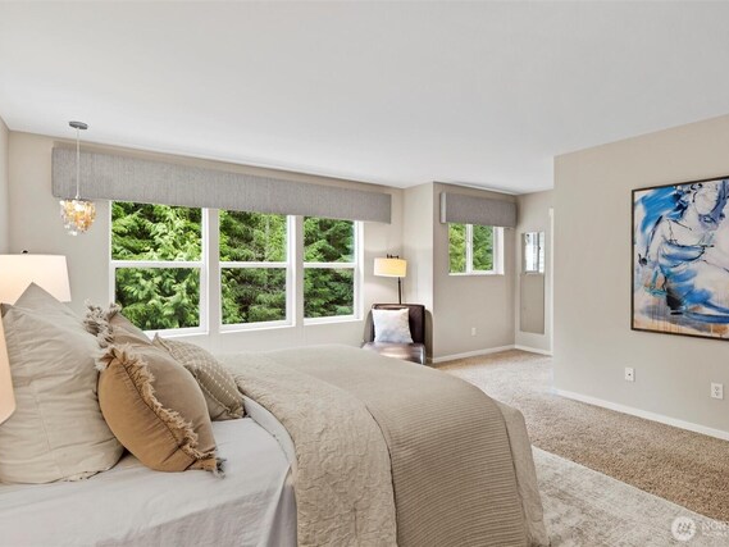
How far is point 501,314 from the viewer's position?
648 cm

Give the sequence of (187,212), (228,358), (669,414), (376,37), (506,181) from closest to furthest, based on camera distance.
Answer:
(376,37) < (228,358) < (669,414) < (187,212) < (506,181)

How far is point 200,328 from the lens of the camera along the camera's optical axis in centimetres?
452

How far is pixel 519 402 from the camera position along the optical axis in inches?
157

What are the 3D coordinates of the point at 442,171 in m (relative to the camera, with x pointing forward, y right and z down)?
(4.90, 0.91, -1.19)

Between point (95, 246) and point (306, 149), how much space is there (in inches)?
84.2

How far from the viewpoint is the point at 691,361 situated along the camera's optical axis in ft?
10.7

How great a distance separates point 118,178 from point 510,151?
12.1ft

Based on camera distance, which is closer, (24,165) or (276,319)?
(24,165)

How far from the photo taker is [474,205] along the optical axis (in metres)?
5.90

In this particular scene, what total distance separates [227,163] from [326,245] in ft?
4.98

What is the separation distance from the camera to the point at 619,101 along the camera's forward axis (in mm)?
2853

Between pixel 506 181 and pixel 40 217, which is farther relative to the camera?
pixel 506 181

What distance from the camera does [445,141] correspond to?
376 cm

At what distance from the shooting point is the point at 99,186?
3.89m

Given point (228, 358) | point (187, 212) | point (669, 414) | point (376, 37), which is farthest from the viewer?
point (187, 212)

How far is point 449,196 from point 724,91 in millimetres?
3161

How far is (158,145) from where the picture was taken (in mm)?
3982

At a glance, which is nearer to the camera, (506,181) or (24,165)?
(24,165)

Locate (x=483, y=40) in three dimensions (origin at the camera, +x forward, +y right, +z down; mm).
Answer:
(2115, 601, -1171)

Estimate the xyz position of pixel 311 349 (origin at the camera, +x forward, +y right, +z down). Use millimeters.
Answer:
(2950, -359, 522)

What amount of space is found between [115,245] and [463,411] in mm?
3745

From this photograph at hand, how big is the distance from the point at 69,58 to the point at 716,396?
4.81m
